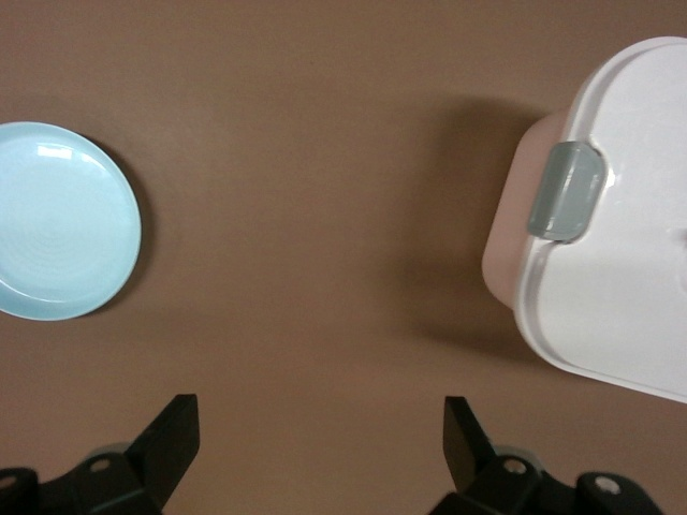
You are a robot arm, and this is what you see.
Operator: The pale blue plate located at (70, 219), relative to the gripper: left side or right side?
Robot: Measured against the claw, the pale blue plate located at (70, 219) lies left.
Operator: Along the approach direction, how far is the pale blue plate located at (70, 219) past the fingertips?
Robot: The remaining forward travel before the fingers are even with the pale blue plate located at (70, 219) is 0.245 m.
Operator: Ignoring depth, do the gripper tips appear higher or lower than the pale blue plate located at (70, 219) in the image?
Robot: In the image, the gripper tips appear lower than the pale blue plate located at (70, 219).
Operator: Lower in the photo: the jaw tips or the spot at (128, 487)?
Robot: The spot at (128, 487) is lower in the photo.
